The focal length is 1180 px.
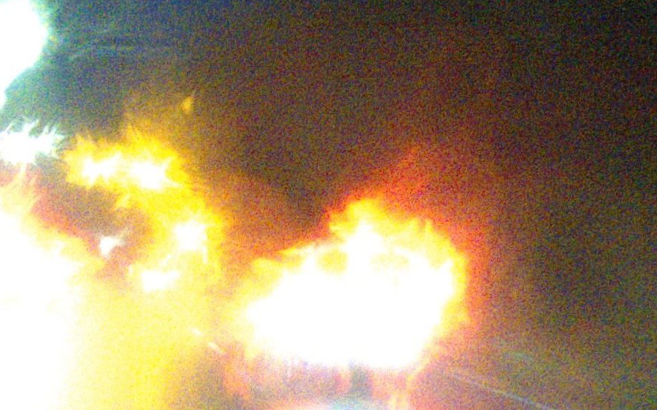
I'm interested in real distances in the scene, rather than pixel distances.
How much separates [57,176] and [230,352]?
4063cm

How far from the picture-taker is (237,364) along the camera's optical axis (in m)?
14.4

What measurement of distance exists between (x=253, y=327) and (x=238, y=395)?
0.82 m

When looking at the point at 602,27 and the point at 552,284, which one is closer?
the point at 552,284

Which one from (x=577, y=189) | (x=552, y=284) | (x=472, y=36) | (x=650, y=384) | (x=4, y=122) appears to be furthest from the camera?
(x=4, y=122)

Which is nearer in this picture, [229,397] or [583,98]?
[229,397]

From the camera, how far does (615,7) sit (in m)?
25.4

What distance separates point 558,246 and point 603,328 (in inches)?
92.3

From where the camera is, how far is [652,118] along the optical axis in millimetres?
23419

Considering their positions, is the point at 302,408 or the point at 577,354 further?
the point at 577,354

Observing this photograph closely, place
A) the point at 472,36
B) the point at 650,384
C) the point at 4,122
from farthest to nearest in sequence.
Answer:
the point at 4,122 > the point at 472,36 > the point at 650,384

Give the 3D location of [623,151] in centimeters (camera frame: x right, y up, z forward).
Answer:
(612, 105, 2560)

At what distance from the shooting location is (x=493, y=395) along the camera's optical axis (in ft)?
47.7

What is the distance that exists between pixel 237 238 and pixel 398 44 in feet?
75.4

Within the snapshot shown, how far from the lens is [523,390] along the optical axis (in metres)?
14.9

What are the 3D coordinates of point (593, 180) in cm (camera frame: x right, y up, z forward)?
(547, 46, 2532)

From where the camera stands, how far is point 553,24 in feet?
88.3

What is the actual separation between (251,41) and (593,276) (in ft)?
163

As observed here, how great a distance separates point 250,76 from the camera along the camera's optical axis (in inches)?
2541

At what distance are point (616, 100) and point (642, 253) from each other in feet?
33.4

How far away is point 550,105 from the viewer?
29.6 m

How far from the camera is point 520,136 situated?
3259 centimetres

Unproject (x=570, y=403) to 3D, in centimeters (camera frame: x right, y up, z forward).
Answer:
(280, -222, 1401)
